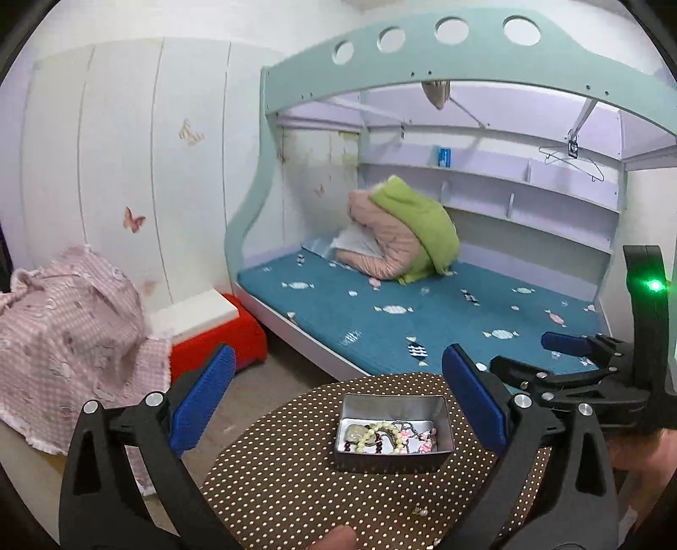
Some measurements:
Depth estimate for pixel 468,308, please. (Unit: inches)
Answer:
I'd say 44.7 inches.
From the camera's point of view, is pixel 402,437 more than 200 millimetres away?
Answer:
Yes
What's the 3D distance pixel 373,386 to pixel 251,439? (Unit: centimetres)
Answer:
22.2 centimetres
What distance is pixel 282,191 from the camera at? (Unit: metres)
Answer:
Depth: 1.547 metres.
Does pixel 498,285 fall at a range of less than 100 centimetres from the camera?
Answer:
No
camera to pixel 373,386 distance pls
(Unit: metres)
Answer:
0.416 metres.
